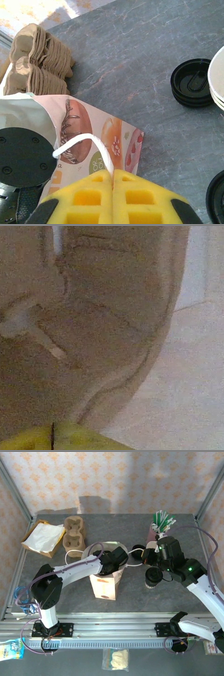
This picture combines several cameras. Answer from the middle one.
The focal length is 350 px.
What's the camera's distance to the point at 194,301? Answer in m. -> 0.189 meters, roughly.
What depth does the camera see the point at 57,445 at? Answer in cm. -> It's roughly 7.7 centimeters from the lens.
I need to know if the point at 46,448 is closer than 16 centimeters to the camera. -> yes
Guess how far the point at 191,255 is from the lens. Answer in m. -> Roughly 0.172 meters.
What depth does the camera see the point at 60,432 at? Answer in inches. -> Looks like 3.3 inches.
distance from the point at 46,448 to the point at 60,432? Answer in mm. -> Just about 8 millimeters.
